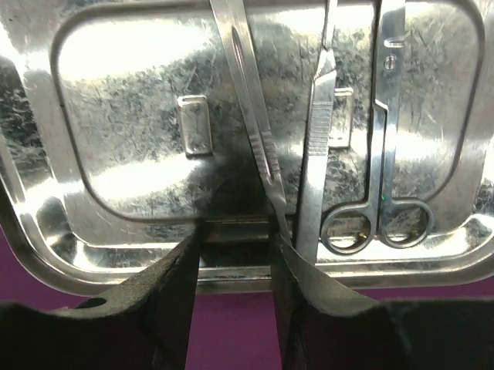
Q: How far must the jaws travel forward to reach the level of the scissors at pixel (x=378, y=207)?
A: 0.5 cm
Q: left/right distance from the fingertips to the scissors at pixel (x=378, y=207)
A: Right: 6.7 cm
